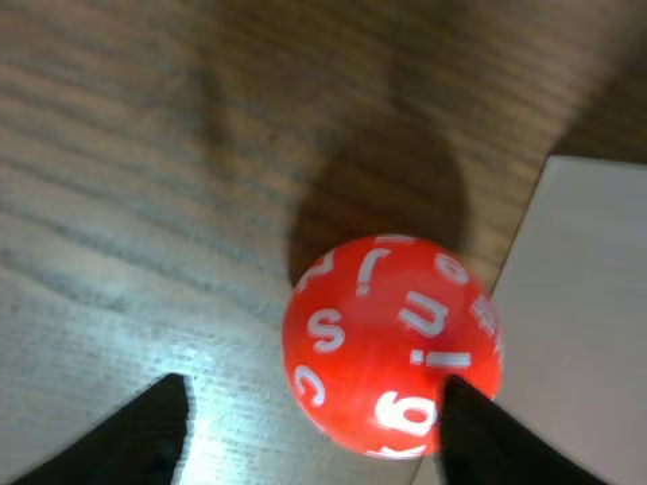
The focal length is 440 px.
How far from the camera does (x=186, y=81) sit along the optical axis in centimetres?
13.3

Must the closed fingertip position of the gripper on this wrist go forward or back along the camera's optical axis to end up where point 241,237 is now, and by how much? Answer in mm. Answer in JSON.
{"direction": "forward", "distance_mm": 54}

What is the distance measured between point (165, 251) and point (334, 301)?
67 millimetres

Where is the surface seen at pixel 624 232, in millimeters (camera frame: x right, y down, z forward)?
(83, -3, 124)

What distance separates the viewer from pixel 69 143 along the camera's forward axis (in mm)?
131

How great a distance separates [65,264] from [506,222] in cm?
15.7

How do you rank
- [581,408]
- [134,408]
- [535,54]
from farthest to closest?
[535,54], [581,408], [134,408]

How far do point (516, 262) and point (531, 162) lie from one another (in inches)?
1.45

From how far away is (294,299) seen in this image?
0.121 m

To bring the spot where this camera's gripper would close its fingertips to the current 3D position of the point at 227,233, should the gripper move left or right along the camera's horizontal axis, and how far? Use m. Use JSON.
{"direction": "left", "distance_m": 0.028}

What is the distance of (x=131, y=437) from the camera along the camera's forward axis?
69mm

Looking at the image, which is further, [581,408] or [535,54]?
[535,54]

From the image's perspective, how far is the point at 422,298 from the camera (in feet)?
0.350

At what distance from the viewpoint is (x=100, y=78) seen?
12.8 cm

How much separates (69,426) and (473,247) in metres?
0.164

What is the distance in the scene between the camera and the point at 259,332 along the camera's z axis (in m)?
0.160

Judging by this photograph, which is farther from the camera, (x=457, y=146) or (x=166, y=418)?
(x=457, y=146)

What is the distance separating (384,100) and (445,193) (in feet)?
0.131

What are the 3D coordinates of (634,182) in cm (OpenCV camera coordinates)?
(8.6, -1.7, 12.5)

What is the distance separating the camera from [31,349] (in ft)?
0.477

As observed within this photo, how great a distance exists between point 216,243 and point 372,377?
0.241ft

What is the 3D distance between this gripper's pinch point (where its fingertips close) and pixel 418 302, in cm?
3.6

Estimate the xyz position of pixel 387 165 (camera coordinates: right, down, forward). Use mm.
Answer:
(22, -27, 152)

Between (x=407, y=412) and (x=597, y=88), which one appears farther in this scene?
(x=597, y=88)

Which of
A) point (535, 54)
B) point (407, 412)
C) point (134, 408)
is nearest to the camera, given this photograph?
point (134, 408)

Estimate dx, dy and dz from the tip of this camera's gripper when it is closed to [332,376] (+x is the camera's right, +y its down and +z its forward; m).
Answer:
(0.007, -0.001, 0.011)

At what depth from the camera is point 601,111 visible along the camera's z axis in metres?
0.163
